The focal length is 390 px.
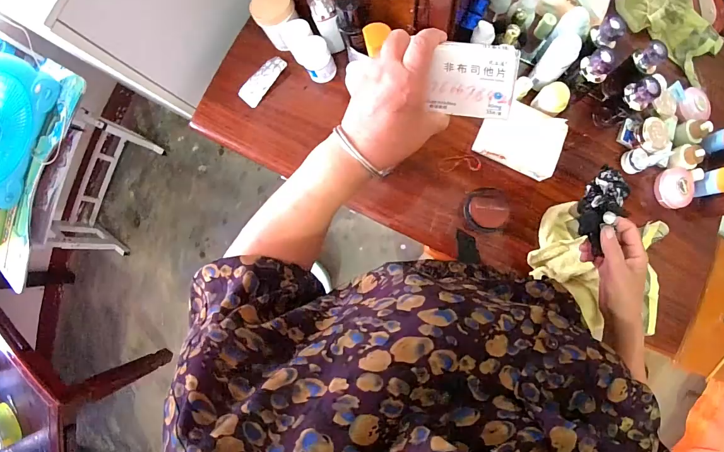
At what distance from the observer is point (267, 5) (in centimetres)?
55.6

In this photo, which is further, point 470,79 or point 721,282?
point 721,282

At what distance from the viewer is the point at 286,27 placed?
0.586 metres

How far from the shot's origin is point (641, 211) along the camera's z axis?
2.003 feet

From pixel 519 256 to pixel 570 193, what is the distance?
0.146 m

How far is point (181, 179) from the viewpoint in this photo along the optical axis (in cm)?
152.3

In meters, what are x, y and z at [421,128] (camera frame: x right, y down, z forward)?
(0.051, -0.084, 0.326)

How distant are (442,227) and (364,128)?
35.0 centimetres

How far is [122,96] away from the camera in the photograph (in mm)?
1435

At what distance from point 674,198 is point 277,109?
0.760 m

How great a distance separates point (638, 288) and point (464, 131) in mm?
400

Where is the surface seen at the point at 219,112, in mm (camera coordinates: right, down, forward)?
(-280, -212, 690)

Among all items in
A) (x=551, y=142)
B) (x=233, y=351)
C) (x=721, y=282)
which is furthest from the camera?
(x=721, y=282)

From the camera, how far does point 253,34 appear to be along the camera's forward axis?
2.270 feet

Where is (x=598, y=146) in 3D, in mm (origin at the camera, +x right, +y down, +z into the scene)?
(433, -145, 611)

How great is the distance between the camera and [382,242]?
1391 millimetres

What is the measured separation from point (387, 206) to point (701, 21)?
2.784ft

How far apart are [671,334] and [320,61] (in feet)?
3.293

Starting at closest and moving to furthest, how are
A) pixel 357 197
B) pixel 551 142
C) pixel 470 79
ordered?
pixel 470 79 → pixel 551 142 → pixel 357 197

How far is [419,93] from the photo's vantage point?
0.313 m

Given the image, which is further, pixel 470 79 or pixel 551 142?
pixel 551 142

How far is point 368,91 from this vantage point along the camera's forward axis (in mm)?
327

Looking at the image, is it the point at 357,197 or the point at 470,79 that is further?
the point at 357,197
